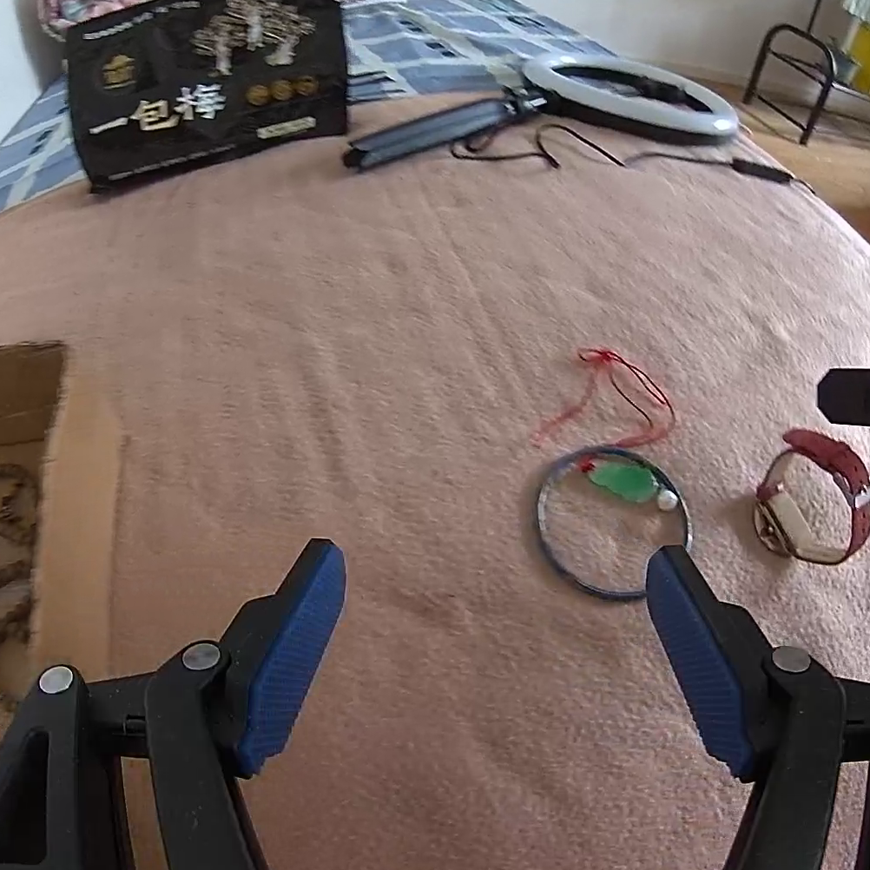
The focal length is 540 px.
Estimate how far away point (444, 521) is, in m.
0.213
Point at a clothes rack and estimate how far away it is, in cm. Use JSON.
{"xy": [819, 69], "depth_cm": 136.6}
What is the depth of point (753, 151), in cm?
50.2
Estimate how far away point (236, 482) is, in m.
0.212
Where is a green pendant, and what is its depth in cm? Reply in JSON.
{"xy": [630, 481], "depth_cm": 23.2}
